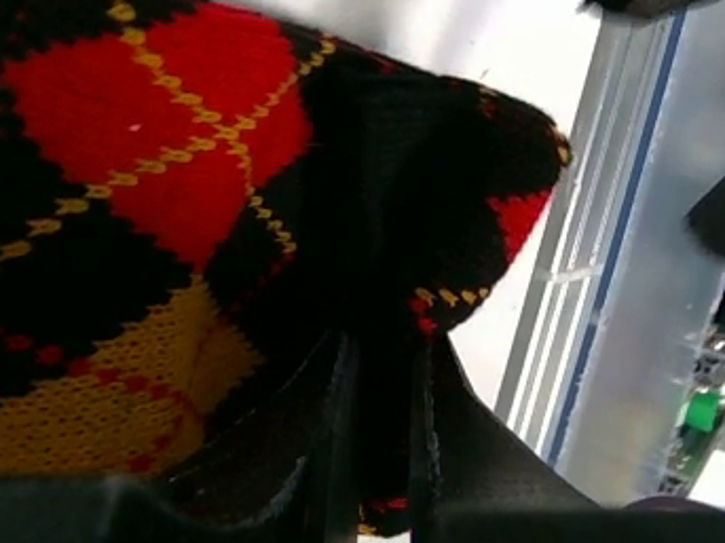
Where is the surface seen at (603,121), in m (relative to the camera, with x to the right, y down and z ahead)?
(0.084, -0.052, 0.280)

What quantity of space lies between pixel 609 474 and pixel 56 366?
464 mm

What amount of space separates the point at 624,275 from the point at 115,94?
31.1 cm

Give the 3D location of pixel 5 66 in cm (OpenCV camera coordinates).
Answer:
(-3.4, -2.0, 8.2)

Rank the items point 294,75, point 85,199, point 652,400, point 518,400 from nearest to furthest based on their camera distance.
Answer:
point 85,199
point 294,75
point 518,400
point 652,400

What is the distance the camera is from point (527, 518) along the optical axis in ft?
0.11

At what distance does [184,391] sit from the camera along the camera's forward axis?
10.9 cm

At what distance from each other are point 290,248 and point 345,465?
0.05m

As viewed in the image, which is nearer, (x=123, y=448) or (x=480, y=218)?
(x=123, y=448)

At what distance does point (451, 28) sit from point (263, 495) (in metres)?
0.12

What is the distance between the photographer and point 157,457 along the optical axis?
0.341 feet

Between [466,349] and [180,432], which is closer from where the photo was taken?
[180,432]

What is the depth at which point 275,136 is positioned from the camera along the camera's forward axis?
11.8 cm

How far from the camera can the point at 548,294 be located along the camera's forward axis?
0.28m

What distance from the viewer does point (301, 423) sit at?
0.317 ft

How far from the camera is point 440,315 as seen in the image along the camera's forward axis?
13.5cm

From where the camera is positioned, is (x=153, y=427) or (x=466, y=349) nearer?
(x=153, y=427)

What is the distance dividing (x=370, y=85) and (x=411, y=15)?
36mm

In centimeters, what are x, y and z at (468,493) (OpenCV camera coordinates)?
(1.0, 2.1, 7.7)

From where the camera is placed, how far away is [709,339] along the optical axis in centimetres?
75.0

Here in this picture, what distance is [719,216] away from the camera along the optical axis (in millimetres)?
136

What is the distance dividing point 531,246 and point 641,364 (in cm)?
26.1

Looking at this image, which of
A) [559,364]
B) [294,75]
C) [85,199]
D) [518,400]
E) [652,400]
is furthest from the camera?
[652,400]
